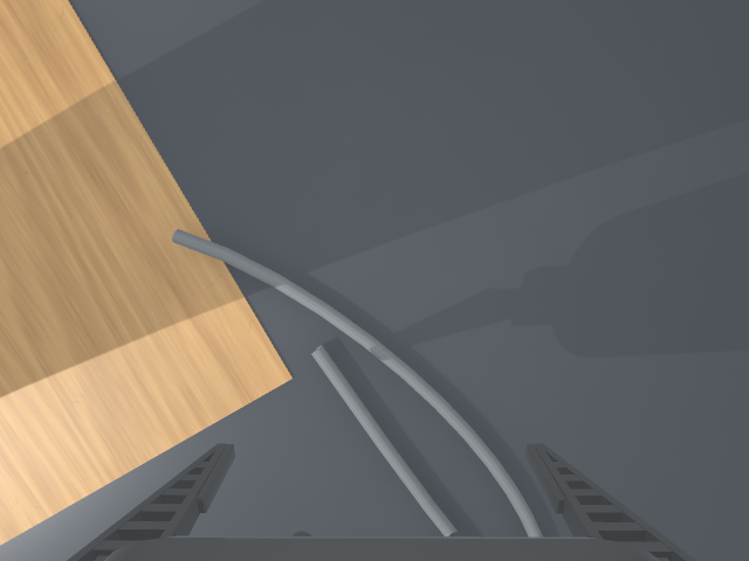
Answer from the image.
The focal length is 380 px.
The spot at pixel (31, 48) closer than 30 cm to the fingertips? yes
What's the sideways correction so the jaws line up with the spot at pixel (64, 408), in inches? left by 6.0 in
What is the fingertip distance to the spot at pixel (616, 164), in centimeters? 18.1 cm
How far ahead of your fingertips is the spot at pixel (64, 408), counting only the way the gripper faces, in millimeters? 43 mm
